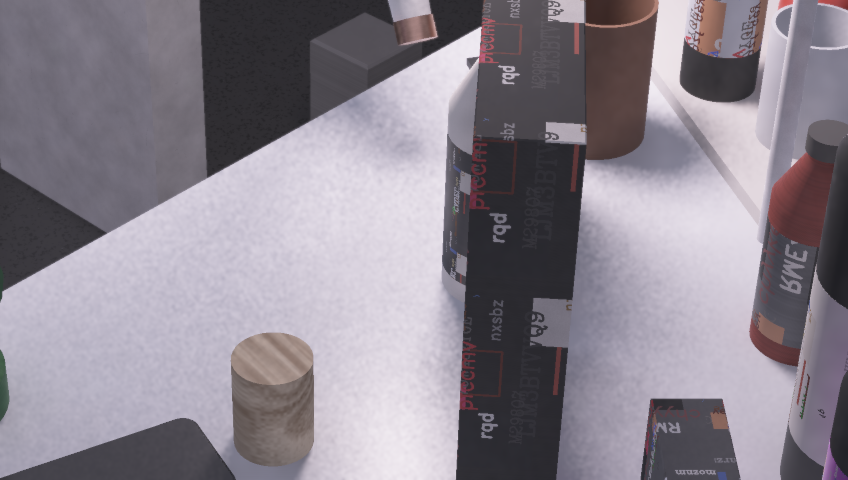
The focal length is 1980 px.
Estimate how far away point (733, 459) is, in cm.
97.1
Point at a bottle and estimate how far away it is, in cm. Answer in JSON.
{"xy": [793, 246], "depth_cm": 125.4}
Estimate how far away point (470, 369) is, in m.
1.075
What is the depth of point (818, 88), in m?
1.444
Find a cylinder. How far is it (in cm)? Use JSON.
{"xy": [273, 398], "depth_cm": 118.0}
